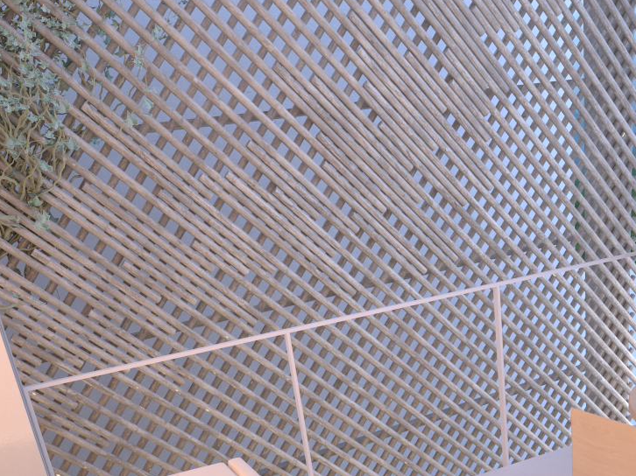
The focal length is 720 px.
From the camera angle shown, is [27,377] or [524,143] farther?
[524,143]

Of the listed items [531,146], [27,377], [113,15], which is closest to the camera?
[27,377]

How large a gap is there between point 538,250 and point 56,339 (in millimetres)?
2536

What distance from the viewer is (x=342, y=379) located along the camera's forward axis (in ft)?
11.5

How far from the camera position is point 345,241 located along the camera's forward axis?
16.0 ft

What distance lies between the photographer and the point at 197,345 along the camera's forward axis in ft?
10.6

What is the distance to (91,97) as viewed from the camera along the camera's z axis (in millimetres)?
3012

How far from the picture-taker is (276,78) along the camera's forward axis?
337 cm

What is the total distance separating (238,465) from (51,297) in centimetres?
193

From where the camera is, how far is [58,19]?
299 cm

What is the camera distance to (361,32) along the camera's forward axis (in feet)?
11.8

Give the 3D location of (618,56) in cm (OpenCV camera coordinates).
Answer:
(161, -91, 441)

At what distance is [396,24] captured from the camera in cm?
365

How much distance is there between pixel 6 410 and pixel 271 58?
3606 millimetres

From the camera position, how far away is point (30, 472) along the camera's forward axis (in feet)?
4.41

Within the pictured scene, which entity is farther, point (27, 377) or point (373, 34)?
point (373, 34)

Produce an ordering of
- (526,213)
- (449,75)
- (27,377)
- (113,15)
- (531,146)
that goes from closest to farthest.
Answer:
(27,377) → (113,15) → (449,75) → (526,213) → (531,146)

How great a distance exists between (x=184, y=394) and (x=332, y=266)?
910 millimetres

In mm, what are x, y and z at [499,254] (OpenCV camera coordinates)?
(952, 86, 3964)

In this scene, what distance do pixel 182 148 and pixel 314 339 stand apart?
3.21 feet

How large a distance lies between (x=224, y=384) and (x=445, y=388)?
1643 millimetres

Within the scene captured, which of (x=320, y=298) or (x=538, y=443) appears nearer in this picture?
(x=320, y=298)

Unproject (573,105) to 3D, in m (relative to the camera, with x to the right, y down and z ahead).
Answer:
(1.35, -0.66, 4.27)
